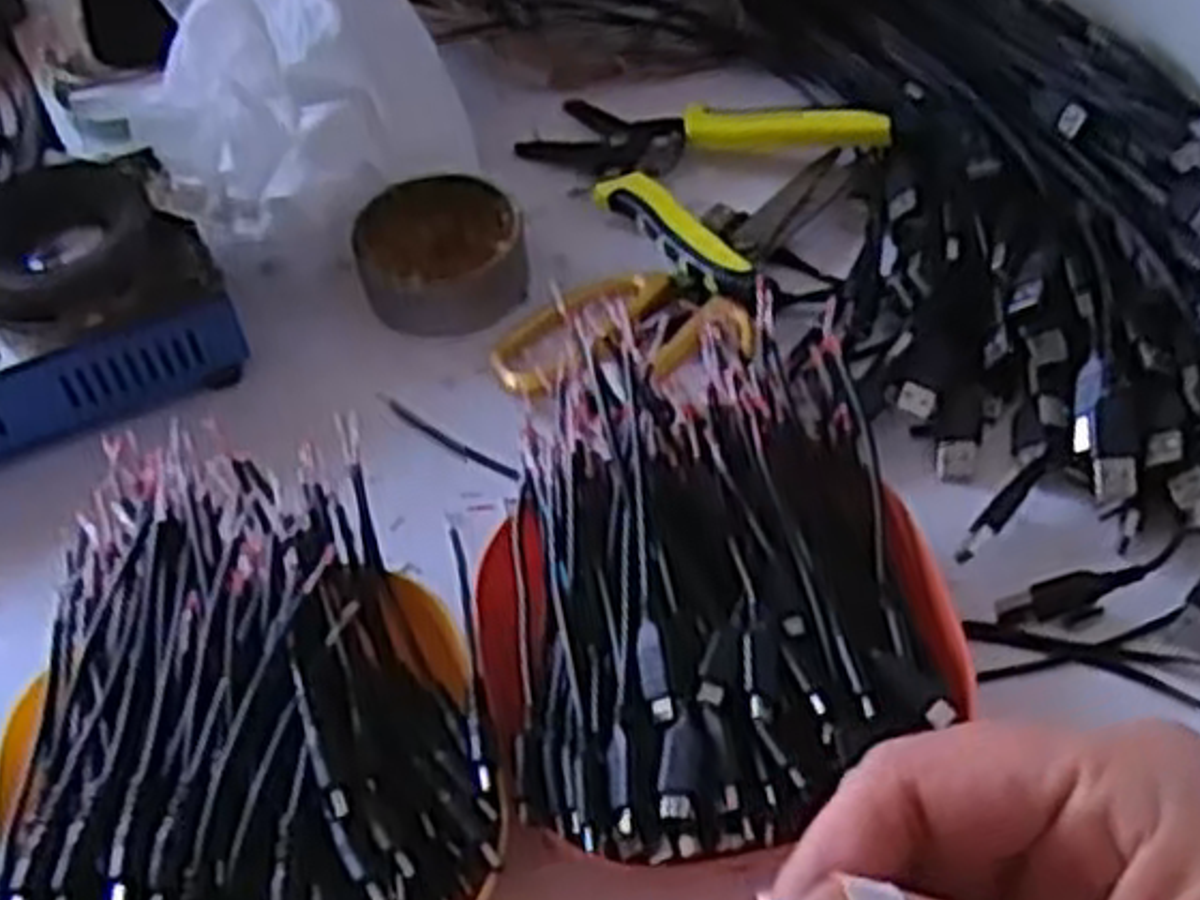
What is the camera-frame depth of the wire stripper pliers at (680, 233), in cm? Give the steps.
Opposite edges: (564, 109), (892, 121)
Physical size parallel to the image plane ≈ 13.3 cm
Size in the image = √((892 − 564)² + (121 − 109)²) = 328 px
Focal length ≈ 1480 px
Depth = focal length × physical size / size in the image = 1480 × 13.3 / 328 = 60.0 cm
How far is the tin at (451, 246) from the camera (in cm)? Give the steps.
Opposite edges: (352, 255), (528, 255)
Physical size parallel to the image plane ≈ 6.8 cm
Size in the image = 528 − 352 = 176 px
Depth = focal length × physical size / size in the image = 1480 × 6.8 / 176 = 57.2 cm
